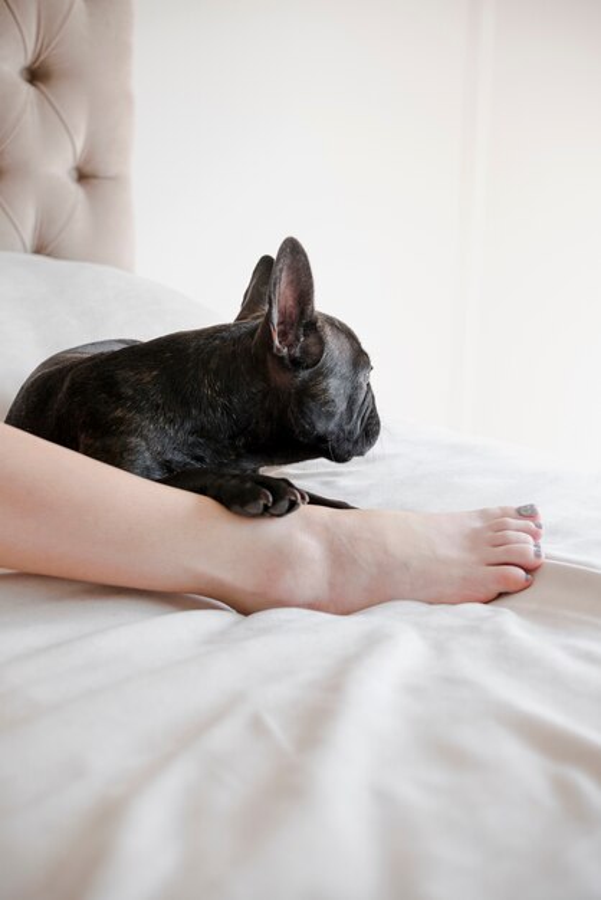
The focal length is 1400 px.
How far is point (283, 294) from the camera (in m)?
1.229
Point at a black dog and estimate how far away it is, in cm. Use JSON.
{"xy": [216, 396], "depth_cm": 126.7}
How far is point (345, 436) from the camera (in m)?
1.310
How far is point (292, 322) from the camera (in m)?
1.252
